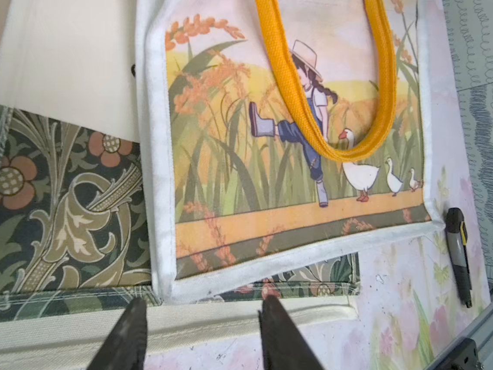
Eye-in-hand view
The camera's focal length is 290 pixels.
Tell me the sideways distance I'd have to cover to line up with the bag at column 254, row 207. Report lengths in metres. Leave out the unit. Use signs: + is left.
-0.038
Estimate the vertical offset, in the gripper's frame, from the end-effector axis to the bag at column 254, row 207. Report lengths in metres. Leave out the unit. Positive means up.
-0.050
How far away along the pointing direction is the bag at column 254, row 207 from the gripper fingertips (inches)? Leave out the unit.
4.6
